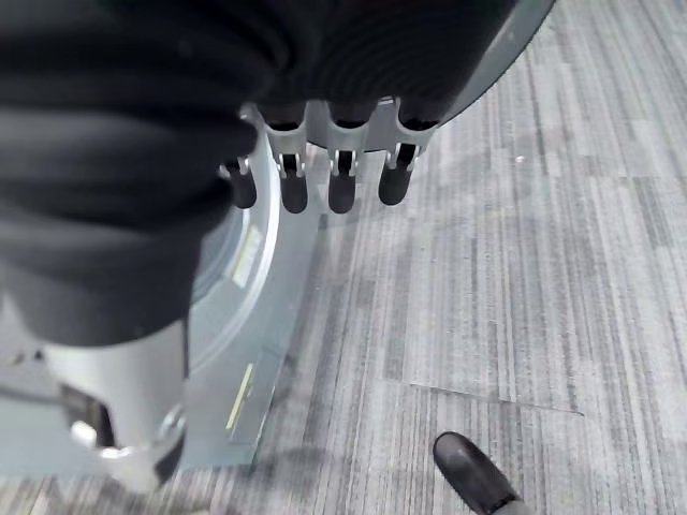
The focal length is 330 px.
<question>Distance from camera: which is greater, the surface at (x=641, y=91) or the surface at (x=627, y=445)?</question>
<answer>In terms of distance to the camera, between the surface at (x=641, y=91) and the surface at (x=627, y=445) the larger belongs to the surface at (x=641, y=91).</answer>
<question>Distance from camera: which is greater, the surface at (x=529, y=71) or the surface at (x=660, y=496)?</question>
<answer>In terms of distance to the camera, between the surface at (x=529, y=71) and the surface at (x=660, y=496) the larger belongs to the surface at (x=529, y=71).</answer>
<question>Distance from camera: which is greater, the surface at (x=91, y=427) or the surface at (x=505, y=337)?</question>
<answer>In terms of distance to the camera, between the surface at (x=91, y=427) and the surface at (x=505, y=337) the larger belongs to the surface at (x=505, y=337).</answer>
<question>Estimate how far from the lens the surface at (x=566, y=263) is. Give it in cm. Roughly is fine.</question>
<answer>The camera is separated from the surface at (x=566, y=263) by 59 cm.</answer>
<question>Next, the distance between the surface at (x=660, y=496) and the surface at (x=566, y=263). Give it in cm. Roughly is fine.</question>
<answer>The distance from the surface at (x=660, y=496) to the surface at (x=566, y=263) is 35 cm.</answer>
